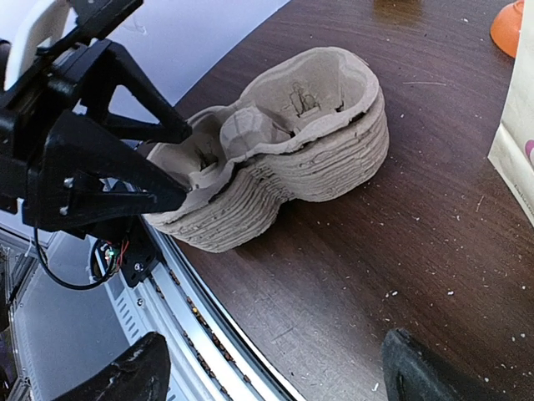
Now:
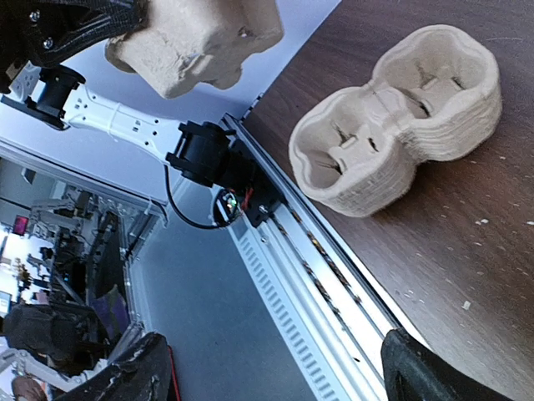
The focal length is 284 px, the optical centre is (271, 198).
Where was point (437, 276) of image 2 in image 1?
[338, 356]
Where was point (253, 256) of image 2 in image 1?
[130, 321]
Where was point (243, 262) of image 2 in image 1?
[120, 326]
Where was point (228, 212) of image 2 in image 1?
[105, 265]
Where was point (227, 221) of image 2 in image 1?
[104, 276]
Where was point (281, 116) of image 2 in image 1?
hidden
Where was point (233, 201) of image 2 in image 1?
[110, 253]
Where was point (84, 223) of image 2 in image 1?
out of view
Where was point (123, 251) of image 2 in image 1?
[8, 293]
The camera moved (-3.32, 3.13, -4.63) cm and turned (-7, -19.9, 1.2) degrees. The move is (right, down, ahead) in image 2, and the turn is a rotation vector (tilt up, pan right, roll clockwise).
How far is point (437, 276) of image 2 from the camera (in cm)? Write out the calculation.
In image 1: (338, 356)
Lens distortion: too large to triangulate
Estimated depth: about 24.4 cm
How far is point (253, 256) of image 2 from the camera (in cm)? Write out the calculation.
In image 1: (130, 321)
Lens distortion: too large to triangulate
Estimated depth: about 42.9 cm
